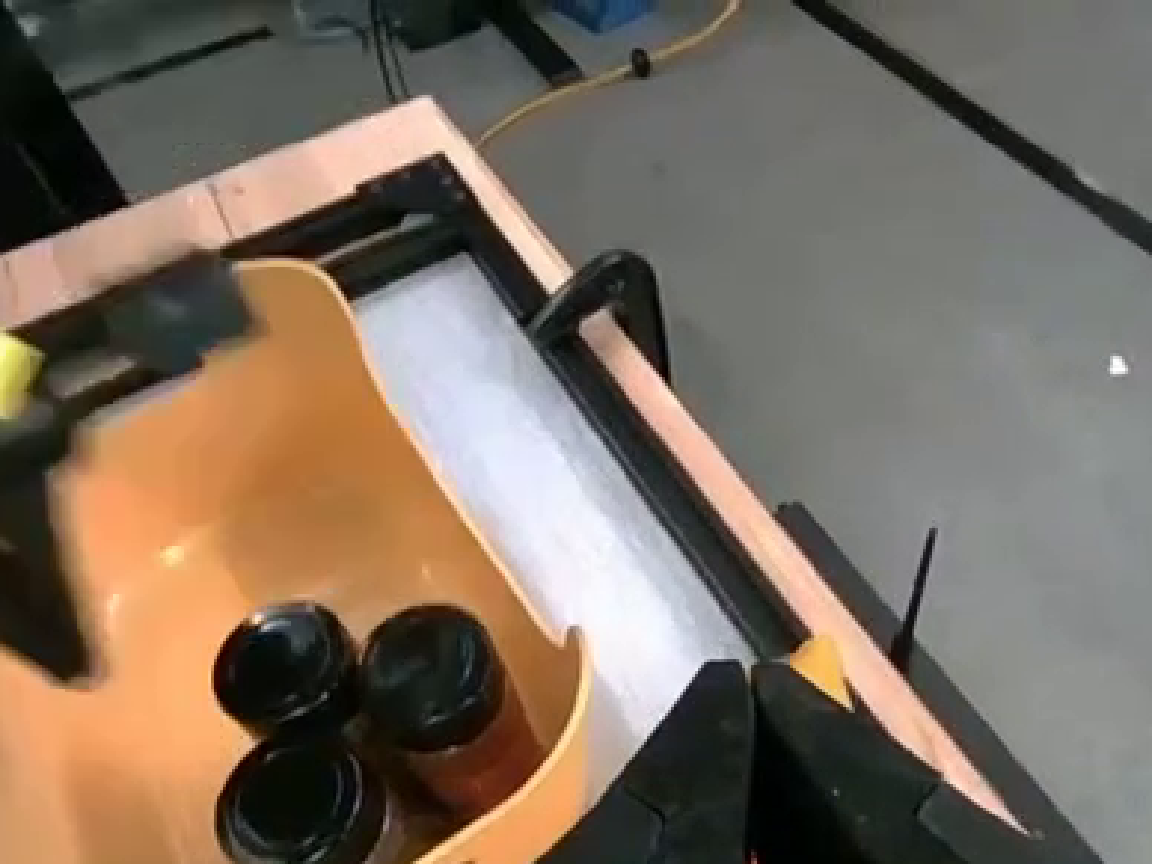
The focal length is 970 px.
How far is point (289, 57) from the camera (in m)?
2.44
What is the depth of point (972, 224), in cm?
186.6
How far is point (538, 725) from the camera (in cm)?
34.2
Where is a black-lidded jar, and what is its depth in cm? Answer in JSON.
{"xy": [307, 817], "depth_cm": 27.2}
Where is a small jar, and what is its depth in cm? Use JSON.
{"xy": [440, 696], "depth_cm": 29.2}
